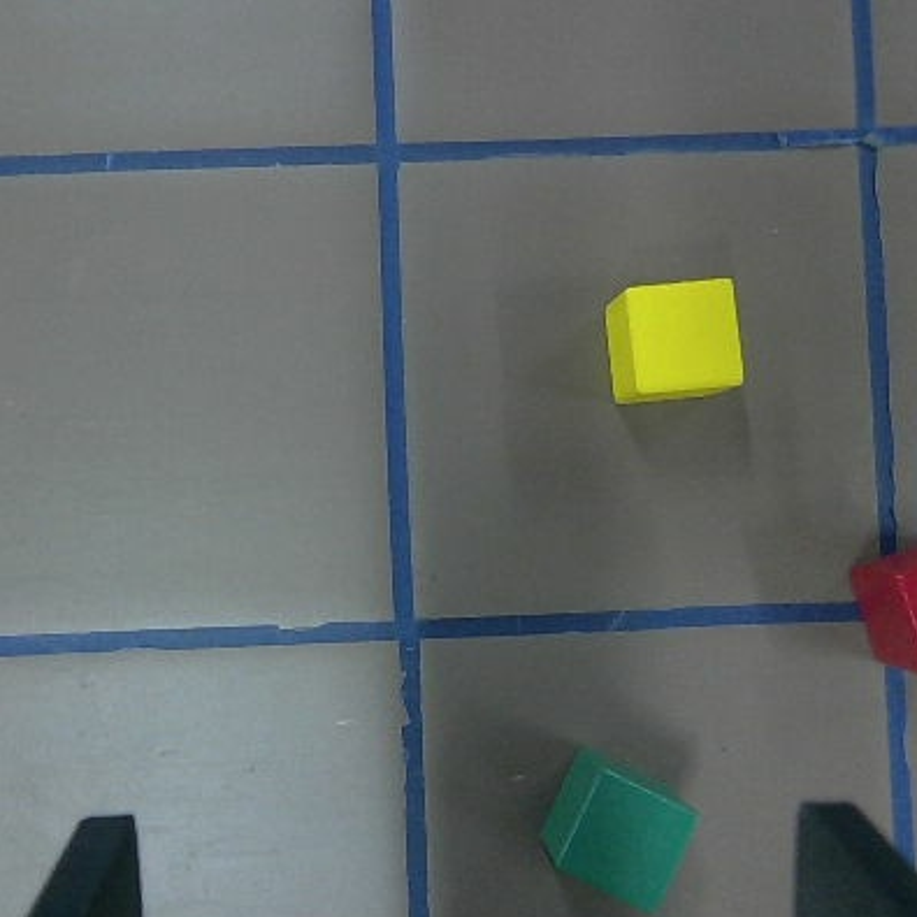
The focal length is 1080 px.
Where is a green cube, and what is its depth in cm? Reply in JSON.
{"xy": [618, 832], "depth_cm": 47.5}
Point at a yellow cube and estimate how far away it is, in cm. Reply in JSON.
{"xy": [672, 333], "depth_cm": 48.8}
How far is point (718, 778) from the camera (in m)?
0.53
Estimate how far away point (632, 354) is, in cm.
49.2
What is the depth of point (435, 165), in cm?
54.2
